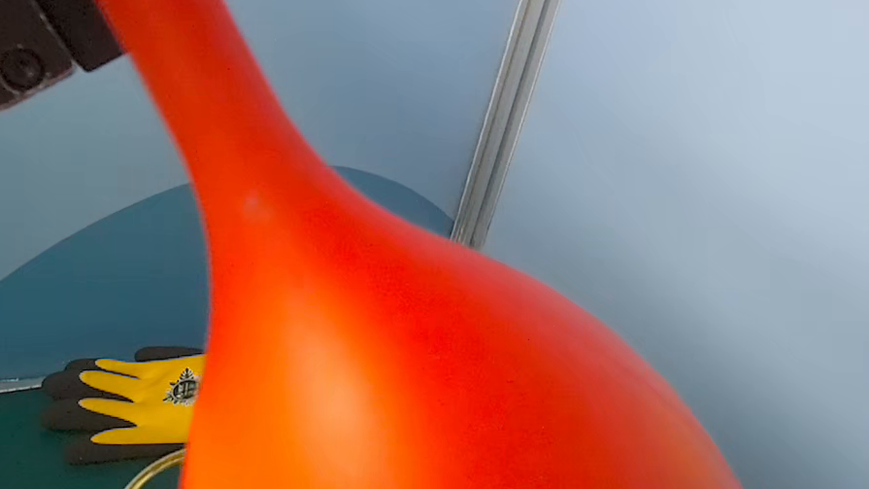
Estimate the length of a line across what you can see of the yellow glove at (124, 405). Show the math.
Physical span ≈ 9.2 cm
Edges: (120, 361), (129, 457)
Span in the image = √((129 - 120)² + (457 - 361)²) = 96 px
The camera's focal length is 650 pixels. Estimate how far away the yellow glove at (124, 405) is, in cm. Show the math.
Depth = focal length · physical span / span in the image = 650 · 9.2 / 96 = 62.3 cm
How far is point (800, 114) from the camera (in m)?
0.529
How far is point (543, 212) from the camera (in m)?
0.788
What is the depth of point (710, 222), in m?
0.597
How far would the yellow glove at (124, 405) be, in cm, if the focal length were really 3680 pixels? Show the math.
Depth = focal length · physical span / span in the image = 3680 · 9.2 / 96 = 352.7 cm
